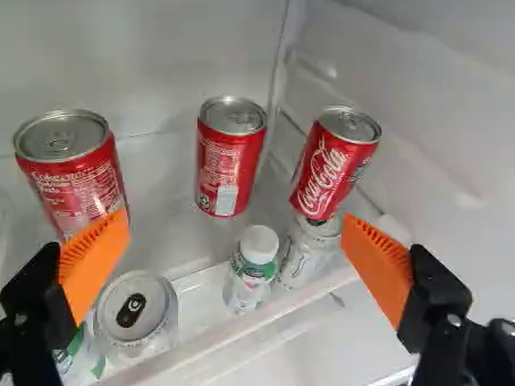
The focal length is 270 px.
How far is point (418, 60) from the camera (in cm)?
22.7
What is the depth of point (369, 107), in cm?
27.9
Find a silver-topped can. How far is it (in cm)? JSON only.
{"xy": [66, 156], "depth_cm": 16.1}
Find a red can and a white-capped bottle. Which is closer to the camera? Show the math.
Red can: pixel (344, 136), depth ≈ 21.5 cm
White-capped bottle: pixel (253, 263), depth ≈ 28.8 cm
Compare the depths: 21.5 < 28.8
Closer: red can
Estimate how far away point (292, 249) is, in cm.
31.3
